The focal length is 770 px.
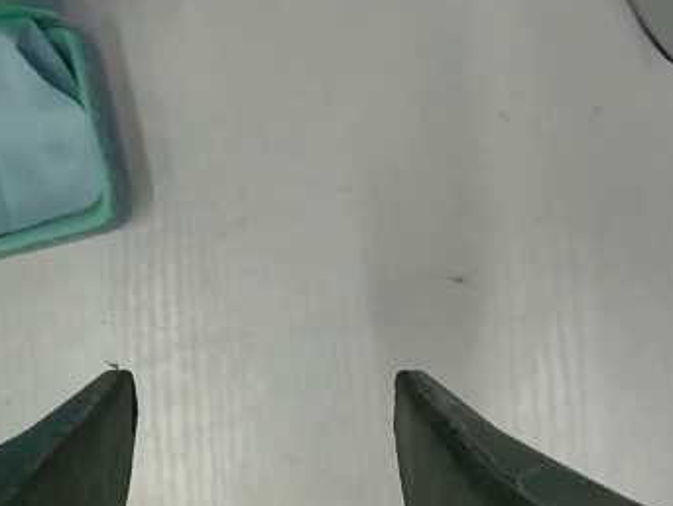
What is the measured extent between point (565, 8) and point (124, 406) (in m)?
0.171

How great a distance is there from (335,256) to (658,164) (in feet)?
0.316

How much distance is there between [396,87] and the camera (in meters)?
0.236

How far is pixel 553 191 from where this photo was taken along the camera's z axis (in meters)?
0.232

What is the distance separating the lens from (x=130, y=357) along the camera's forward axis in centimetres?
25.1

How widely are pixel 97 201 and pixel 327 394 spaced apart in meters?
0.096

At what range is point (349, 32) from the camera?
0.779 feet

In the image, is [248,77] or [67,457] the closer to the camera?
[67,457]

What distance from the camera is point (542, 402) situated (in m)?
0.235

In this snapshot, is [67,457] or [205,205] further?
[205,205]

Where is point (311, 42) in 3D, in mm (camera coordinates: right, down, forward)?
(-8, -64, 239)

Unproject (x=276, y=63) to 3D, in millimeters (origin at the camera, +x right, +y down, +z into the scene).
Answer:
(-19, -58, 241)

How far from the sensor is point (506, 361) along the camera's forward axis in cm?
23.5

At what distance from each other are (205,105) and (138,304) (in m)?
0.068

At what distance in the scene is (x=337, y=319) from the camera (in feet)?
0.792

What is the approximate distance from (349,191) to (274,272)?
3.4 centimetres

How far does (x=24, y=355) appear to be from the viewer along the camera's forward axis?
255 mm

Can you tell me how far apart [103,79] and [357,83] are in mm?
80

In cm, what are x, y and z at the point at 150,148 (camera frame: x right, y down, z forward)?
(-6.0, -3.4, 24.7)

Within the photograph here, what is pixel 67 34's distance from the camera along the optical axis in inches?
9.18

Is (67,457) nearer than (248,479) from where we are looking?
Yes
